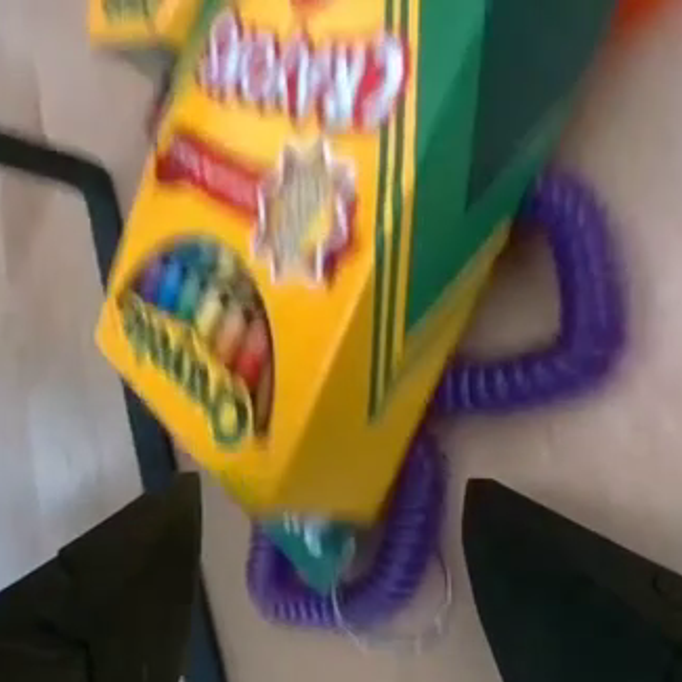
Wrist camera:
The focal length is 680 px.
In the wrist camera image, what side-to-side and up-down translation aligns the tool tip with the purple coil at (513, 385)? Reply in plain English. That's 1.2 inches to the right and 0.6 inches up.
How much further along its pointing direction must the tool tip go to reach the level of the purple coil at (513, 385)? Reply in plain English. I'd say 0.4 inches.
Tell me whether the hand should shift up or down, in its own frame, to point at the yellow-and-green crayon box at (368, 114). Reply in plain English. To aim directly at the yellow-and-green crayon box at (368, 114), the end effector must shift, in its own frame, up.
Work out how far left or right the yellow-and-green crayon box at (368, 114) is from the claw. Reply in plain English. Maybe 0.2 inches to the right.
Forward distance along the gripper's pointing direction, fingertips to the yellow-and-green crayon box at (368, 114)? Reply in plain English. Estimated 0.5 inches.
